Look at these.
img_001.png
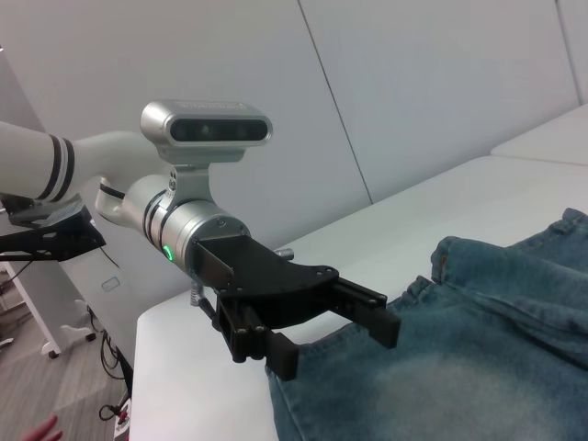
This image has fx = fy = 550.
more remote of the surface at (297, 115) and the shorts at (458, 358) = surface at (297, 115)
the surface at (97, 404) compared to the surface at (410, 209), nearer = surface at (410, 209)
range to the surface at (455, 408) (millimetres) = 368
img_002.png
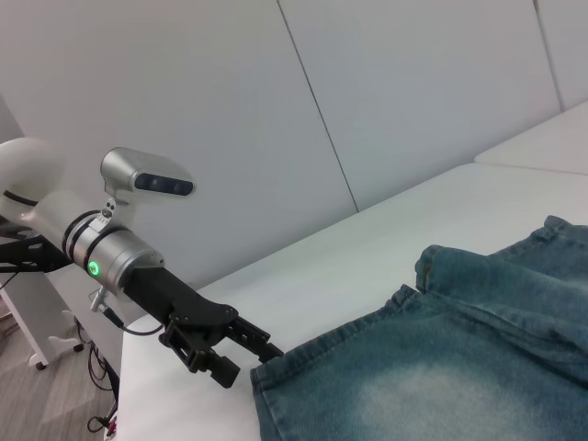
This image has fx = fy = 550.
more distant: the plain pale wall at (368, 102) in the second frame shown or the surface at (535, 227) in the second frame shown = plain pale wall at (368, 102) in the second frame shown
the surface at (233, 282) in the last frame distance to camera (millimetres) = 807
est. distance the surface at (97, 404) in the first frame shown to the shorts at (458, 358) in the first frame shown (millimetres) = 2028
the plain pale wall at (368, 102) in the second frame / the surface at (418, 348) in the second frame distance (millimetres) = 508
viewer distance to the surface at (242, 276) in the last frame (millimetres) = 821
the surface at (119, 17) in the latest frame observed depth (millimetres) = 755
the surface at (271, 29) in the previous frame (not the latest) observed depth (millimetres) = 804
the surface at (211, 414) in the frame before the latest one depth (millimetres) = 487
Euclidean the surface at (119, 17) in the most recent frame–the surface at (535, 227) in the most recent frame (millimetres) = 588
